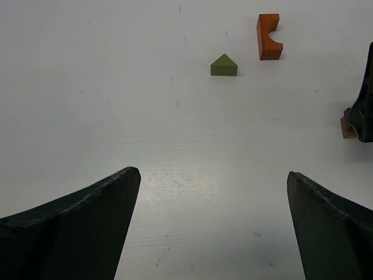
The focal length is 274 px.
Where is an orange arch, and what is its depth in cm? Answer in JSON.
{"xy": [266, 37], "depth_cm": 39.0}
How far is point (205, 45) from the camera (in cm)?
41.8
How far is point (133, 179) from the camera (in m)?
0.144
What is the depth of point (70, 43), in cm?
41.3
